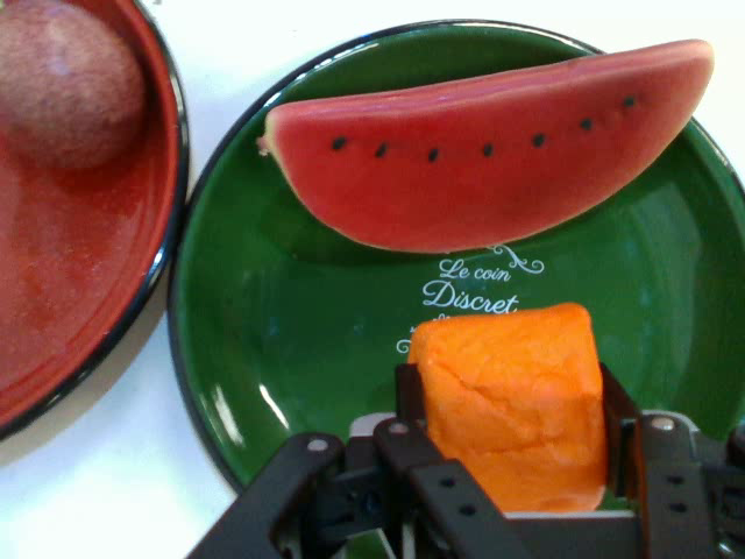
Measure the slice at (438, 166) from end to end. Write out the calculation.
True size ≈ 14.0 cm
Endpoints: (294, 189), (681, 128)
Apparent size = sqrt((681 - 294)^2 + (189 - 128)^2) = 392 px
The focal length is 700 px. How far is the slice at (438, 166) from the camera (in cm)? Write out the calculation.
Distance = focal length * true size / apparent size = 700 * 14.0 / 392 = 25.0 cm
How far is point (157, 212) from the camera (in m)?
0.276
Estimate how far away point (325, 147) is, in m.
0.233
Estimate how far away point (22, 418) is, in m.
0.253
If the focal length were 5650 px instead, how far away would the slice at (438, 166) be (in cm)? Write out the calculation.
Distance = focal length * true size / apparent size = 5650 * 14.0 / 392 = 201.8 cm
